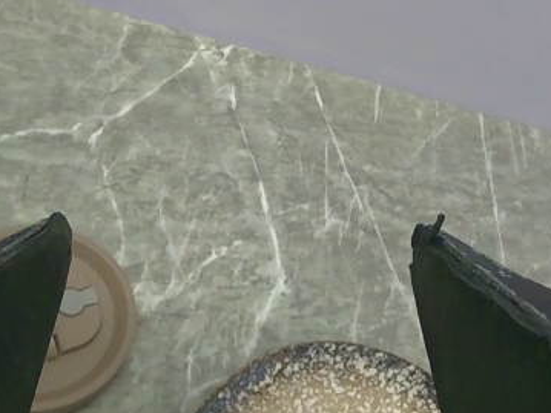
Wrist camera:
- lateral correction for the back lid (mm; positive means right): -99
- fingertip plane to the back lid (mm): 73
